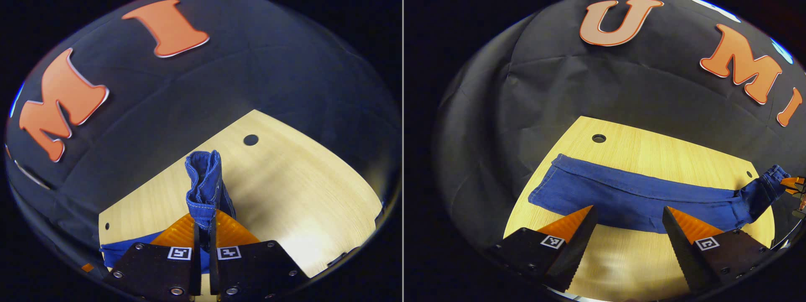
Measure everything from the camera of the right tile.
the surface at column 570, row 211 z-depth = 11.5 inches
farther from lens, the wooden table @ column 656, row 155 or the surface at column 613, row 64 = the wooden table @ column 656, row 155
camera depth of the surface at column 551, row 212 = 11.3 inches
